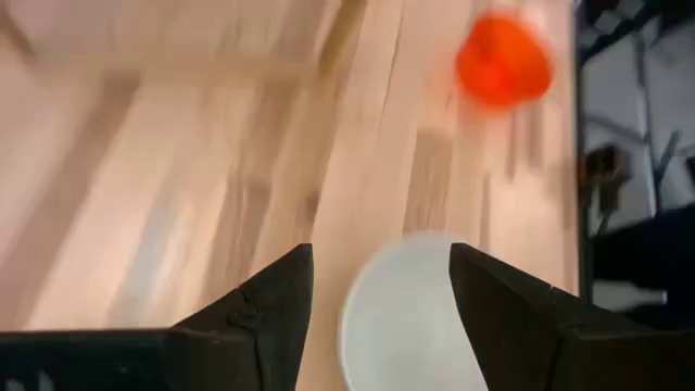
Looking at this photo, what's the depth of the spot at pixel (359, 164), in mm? around 385 mm
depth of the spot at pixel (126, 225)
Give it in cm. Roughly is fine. around 28 cm
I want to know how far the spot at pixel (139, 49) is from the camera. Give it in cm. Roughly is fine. around 33 cm
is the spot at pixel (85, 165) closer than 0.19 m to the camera no
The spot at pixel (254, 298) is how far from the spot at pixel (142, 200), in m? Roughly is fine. around 0.27 m
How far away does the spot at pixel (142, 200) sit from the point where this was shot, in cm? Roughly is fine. around 29 cm
